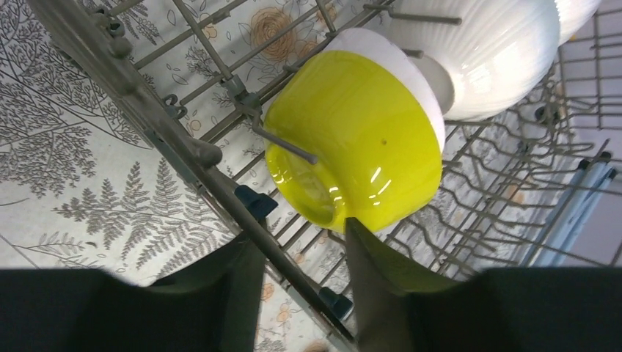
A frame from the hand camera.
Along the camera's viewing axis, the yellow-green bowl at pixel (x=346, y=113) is 5.8 in out.
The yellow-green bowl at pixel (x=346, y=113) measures 3.8 in across.
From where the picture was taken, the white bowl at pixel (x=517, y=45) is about 7.2 in away.
